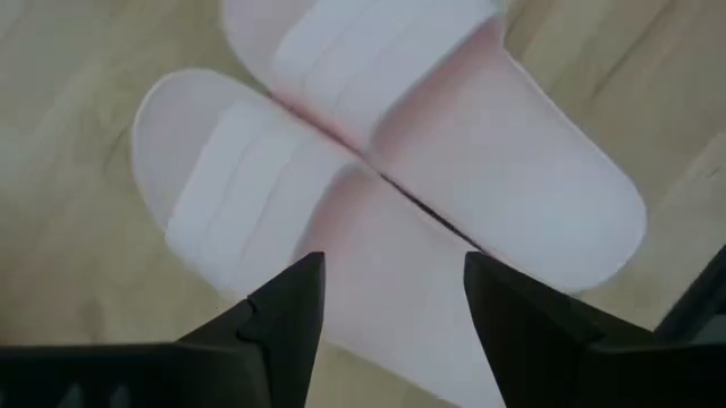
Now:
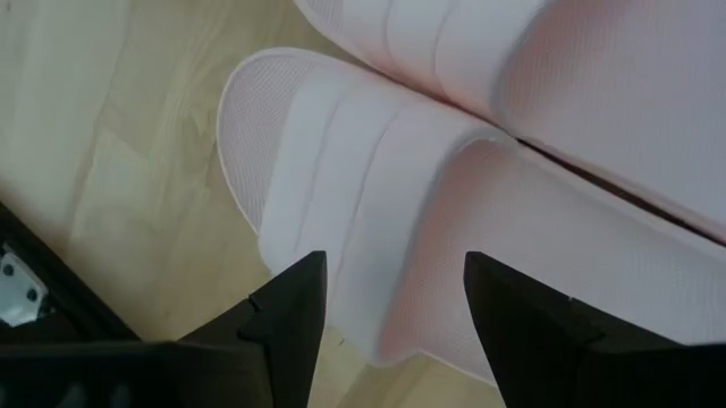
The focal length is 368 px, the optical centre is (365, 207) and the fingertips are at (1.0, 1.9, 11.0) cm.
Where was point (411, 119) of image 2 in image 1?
[311, 152]
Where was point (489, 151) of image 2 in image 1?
[360, 179]
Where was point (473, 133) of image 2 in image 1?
[352, 166]
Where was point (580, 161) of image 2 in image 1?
[416, 193]
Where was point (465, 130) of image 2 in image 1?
[347, 163]
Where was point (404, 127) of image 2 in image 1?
[305, 157]
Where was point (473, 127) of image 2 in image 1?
[352, 161]
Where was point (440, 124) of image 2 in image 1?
[331, 157]
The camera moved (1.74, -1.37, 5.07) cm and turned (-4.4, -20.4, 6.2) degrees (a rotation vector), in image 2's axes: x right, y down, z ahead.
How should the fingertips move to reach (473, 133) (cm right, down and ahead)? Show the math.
Same point in image 1: (352, 166)
Lens distortion: small
With the camera's turn undone = (352, 166) rotated by (4.4, 20.4, -6.2) degrees = (481, 128)
Parallax in x = 481 - 473 = 8 px, too small to triangulate
Estimated depth ≈ 11.7 cm
Right of the camera = (x - centre x) · depth / focal length = (473 - 365) · 11.7 / 368 = 3.4 cm
Down from the camera = (y - centre y) · depth / focal length = (133 - 207) · 11.7 / 368 = -2.4 cm
From the fingertips = (right, down, depth) - fingertips = (3.4, -2.4, 11.7) - (1.0, 1.9, 11.0) = (2.4, -4.3, 0.7) cm
Between the fingers? no
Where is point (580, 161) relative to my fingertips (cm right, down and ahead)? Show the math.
Same point in image 1: (416, 193)
Lens distortion: small, but the shift is too small to rely on once the turn is undone
Estimated depth ≈ 14.9 cm
Right of the camera = (x - centre x) · depth / focal length = (580 - 365) · 14.9 / 368 = 8.7 cm
Down from the camera = (y - centre y) · depth / focal length = (161 - 207) · 14.9 / 368 = -1.9 cm
From the fingertips = (right, down, depth) - fingertips = (8.7, -1.9, 14.9) - (1.0, 1.9, 11.0) = (7.7, -3.8, 3.9) cm
Between the fingers? no
